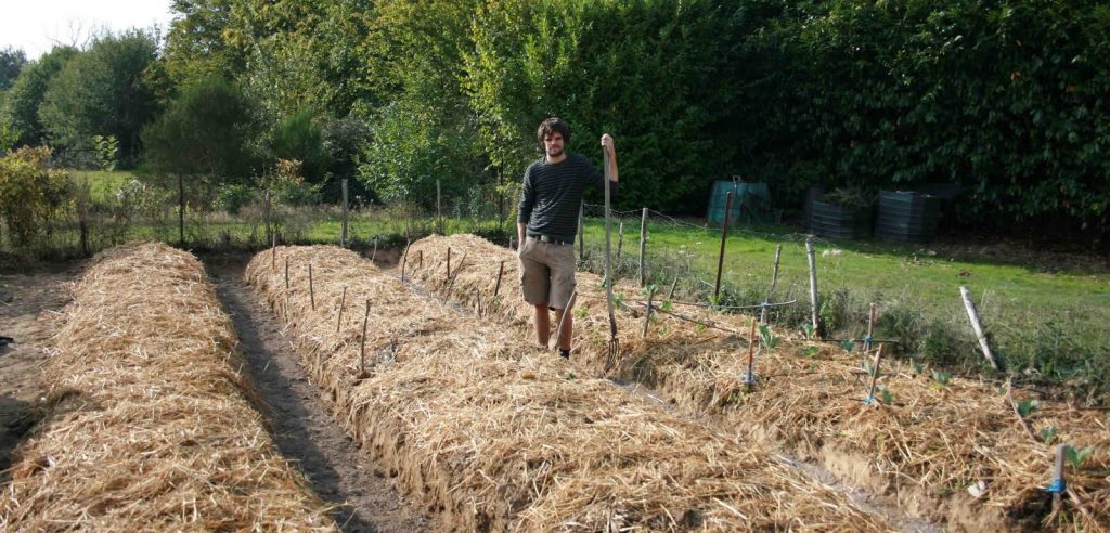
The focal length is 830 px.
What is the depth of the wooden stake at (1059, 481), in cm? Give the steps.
Edge pixels: (1058, 445), (1057, 509)
Physical span: about 28.1 cm
Apparent span = sqrt((1058 - 1057)^2 + (509 - 445)^2) = 64 px
Depth = focal length * physical span / apparent span = 830 * 28.1 / 64 = 364.4 cm
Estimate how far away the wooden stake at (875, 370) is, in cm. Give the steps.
Edge pixels: (882, 344), (869, 403)
Physical span: about 35.0 cm
Apparent span = sqrt((882 - 869)^2 + (403 - 344)^2) = 60 px
Depth = focal length * physical span / apparent span = 830 * 35.0 / 60 = 484.2 cm
